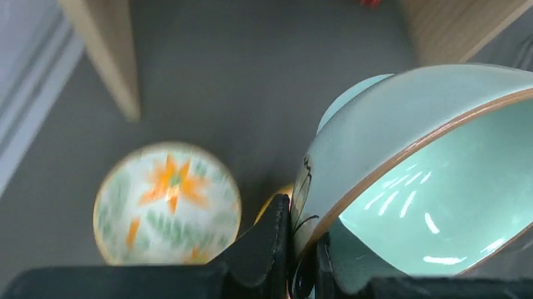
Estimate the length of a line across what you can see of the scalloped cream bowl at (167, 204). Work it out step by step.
Physical size: about 12.0 cm
Edge pixels: (95, 204), (240, 202)
Size in the image = sqrt((240 - 95)^2 + (204 - 202)^2) = 145 px
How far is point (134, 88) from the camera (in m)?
0.383
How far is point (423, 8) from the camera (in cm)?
47.8
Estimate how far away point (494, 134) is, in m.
0.151
